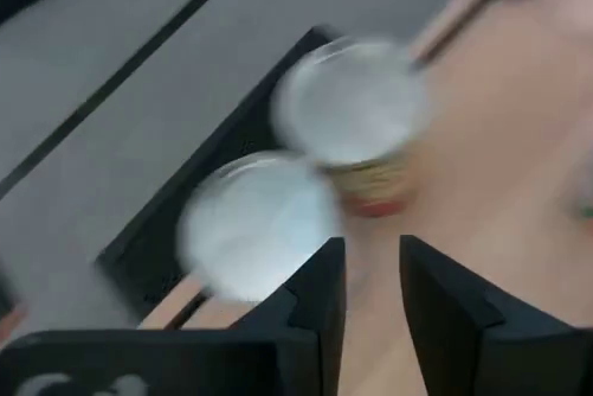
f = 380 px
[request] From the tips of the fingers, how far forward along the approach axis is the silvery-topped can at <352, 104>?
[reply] 8.1 cm forward.
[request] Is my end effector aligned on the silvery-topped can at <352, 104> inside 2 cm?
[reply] No.
